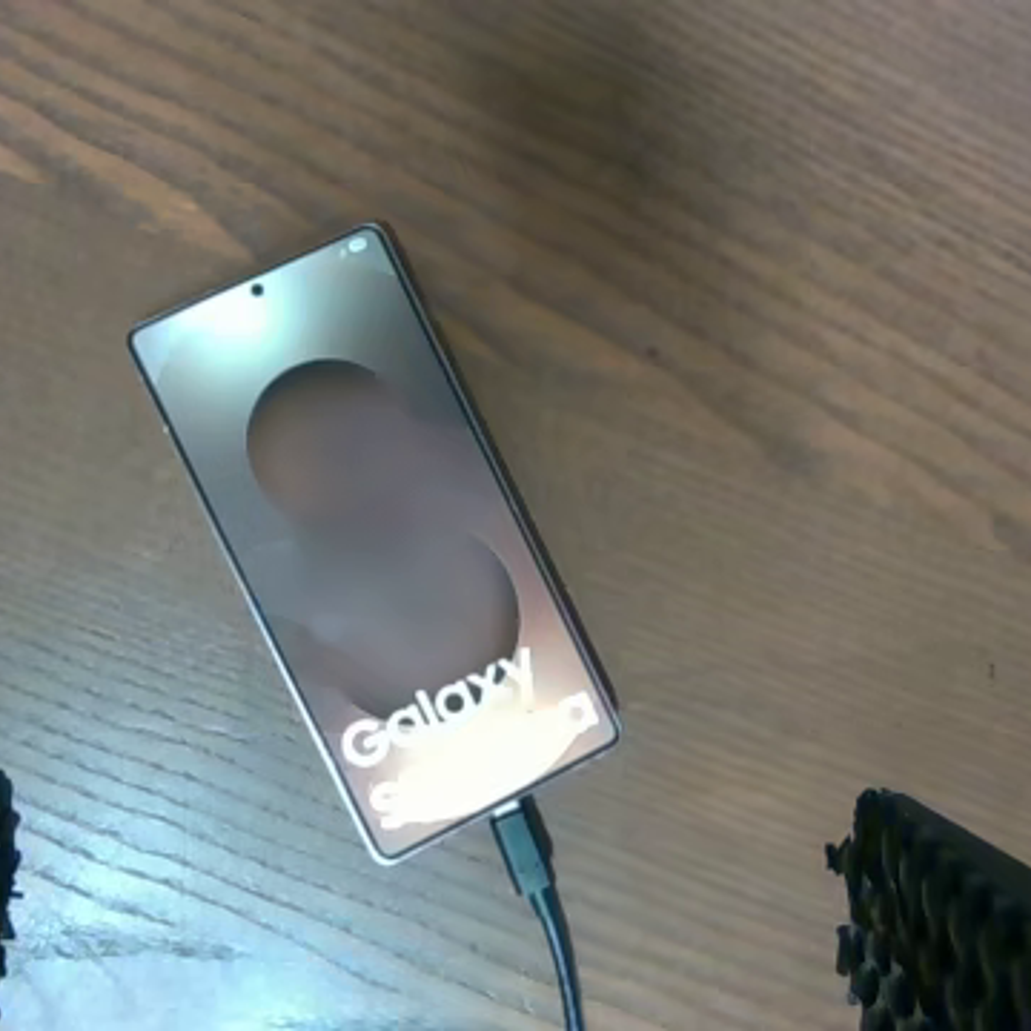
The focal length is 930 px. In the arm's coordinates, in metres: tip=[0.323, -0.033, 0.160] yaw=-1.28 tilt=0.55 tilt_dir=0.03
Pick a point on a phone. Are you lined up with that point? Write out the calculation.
Phone: at (439, 668)
Where the gripper would land: (351, 681)
Error right in the picture ≈ 0.025 m
Error up in the picture ≈ 0.004 m
Picture right, in the arm's axes = (cos(yaw), sin(yaw)) = (cos(-1.28), sin(-1.28)) = (0.287, -0.958)
Picture up, in the arm's axes = (-sin(yaw), cos(yaw)) = (0.958, 0.287)
Move = error right · picture right + error up · picture up = 0.025 · (0.287, -0.958) + 0.004 · (0.958, 0.287) = (0.011, -0.023) m
New position = tip + move = (0.323, -0.033) + (0.011, -0.023) = (0.334, -0.056) m
Distance to move = √(0.011² + (-0.023)²) = 0.025 m
Lined up (within 0.02 m)? 0.025 ≥ 0.02, so no
